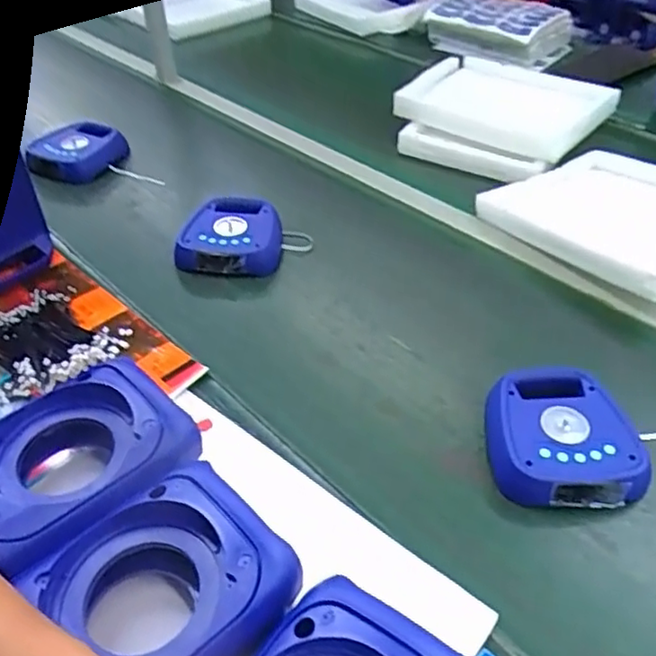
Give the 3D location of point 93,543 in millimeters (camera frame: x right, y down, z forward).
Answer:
(-198, 182, 543)

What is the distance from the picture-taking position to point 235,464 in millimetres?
714

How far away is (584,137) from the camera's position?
104.1 centimetres

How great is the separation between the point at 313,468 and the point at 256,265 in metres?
0.349

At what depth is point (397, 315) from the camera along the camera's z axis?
949mm

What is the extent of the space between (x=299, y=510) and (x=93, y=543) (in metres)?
0.213

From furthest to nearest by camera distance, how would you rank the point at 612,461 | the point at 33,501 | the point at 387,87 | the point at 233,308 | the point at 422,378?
the point at 387,87, the point at 233,308, the point at 422,378, the point at 612,461, the point at 33,501

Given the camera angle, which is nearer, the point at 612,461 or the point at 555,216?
the point at 612,461

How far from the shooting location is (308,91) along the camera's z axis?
136.5cm

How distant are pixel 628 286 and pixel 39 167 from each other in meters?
0.918

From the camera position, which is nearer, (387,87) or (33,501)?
(33,501)

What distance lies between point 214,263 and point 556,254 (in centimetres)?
48.7

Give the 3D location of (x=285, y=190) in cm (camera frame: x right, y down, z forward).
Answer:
(-7.6, -24.4, 114.3)

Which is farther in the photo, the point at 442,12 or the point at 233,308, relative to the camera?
the point at 442,12

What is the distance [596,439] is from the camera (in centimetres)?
68.5

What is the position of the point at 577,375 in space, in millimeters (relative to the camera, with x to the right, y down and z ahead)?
(291, 55, 750)

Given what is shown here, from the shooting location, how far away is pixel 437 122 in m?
1.087

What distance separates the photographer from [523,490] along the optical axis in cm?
68.0

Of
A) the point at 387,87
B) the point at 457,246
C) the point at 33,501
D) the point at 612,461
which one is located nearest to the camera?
the point at 33,501

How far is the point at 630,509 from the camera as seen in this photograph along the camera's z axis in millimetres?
669

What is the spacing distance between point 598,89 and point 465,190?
12.09 inches

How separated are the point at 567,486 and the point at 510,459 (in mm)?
61

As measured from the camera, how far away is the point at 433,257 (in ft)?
3.227
